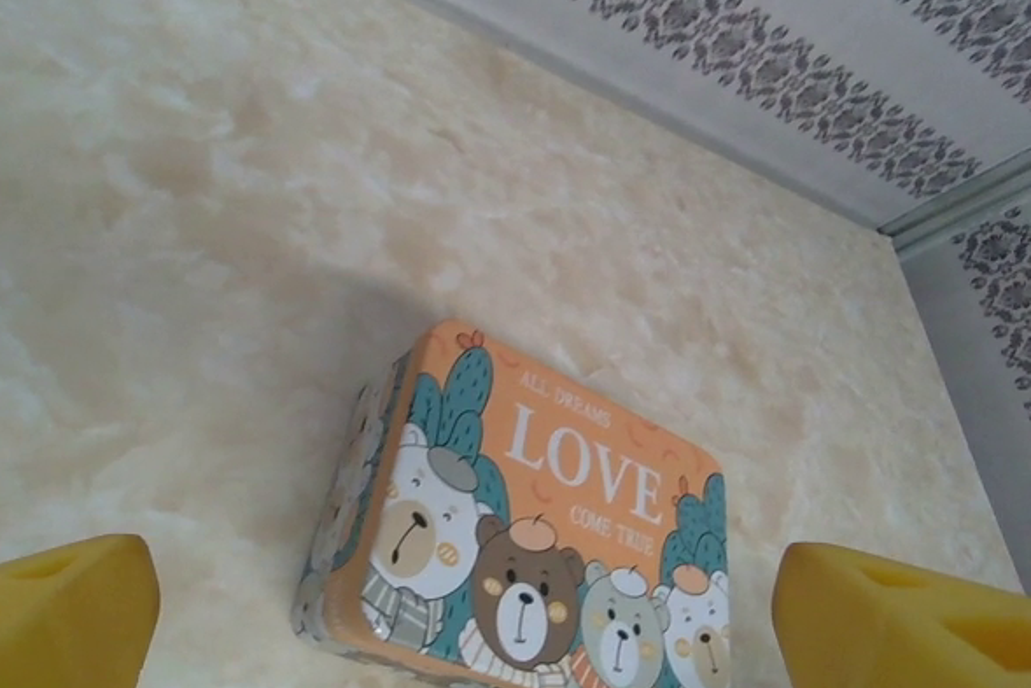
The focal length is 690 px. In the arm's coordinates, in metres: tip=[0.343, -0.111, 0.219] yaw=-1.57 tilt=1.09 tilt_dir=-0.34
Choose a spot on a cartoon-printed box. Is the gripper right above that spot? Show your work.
Cartoon-printed box: pixel (524, 538)
Going straight down, the gripper lands at: (142, 666)
Error right in the picture ≈ 0.113 m
Error up in the picture ≈ 0.047 m
Picture right, in the arm's axes = (cos(yaw), sin(yaw)) = (cos(-1.57), sin(-1.57)) = (0.001, -1.000)
Picture up, in the arm's axes = (-sin(yaw), cos(yaw)) = (1.000, 0.001)
Move = error right · picture right + error up · picture up = 0.113 · (0.001, -1.000) + 0.047 · (1.000, 0.001) = (0.047, -0.113) m
Goal = tip + move = (0.343, -0.111) + (0.047, -0.113) = (0.390, -0.224) m
Length of the move = √(0.047² + (-0.113)²) = 0.122 m
Lined up (within 0.02 m)? 0.122 ≥ 0.02, so no
